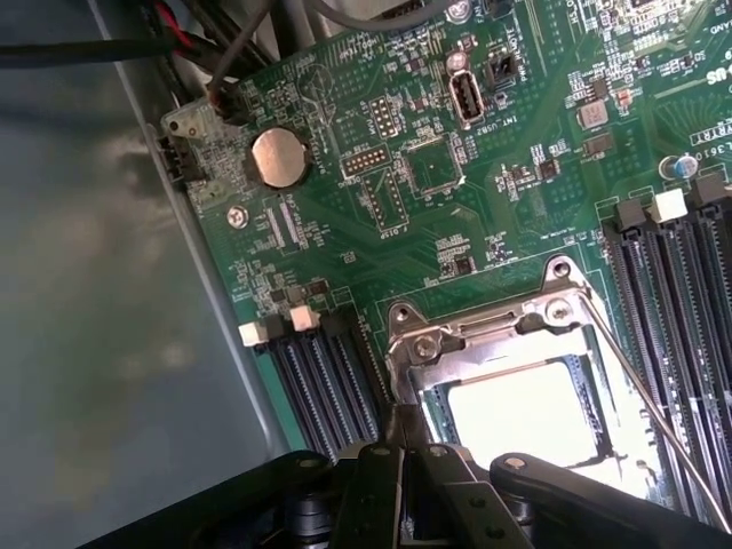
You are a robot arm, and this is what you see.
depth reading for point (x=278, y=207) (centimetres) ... 16.6
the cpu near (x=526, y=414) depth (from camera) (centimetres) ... 15.7
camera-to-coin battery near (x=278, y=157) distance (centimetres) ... 15.6
